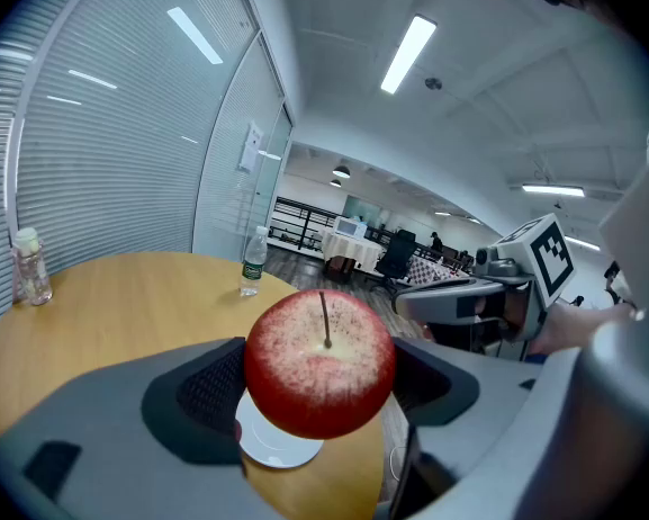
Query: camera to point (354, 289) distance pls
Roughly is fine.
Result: 2.6 m.
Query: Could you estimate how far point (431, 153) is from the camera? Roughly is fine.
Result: 2.7 m.
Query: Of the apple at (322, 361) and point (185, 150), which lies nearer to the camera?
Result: The apple at (322, 361).
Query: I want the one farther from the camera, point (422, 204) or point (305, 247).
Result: Point (422, 204).
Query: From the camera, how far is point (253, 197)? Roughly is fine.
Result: 2.0 m.
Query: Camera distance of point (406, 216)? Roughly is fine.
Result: 4.5 m.
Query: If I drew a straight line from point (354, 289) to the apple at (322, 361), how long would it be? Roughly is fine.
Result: 2.6 m.
